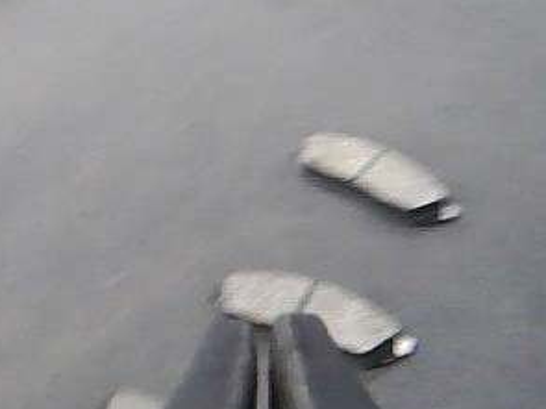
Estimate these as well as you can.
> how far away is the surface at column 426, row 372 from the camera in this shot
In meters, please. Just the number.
0.456
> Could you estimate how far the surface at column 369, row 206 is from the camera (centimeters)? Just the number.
53.6
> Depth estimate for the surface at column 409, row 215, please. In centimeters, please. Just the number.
52.7
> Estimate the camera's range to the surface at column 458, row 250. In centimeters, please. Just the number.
50.6
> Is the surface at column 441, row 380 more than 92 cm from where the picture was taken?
no
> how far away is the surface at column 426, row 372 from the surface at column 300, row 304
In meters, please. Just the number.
0.072
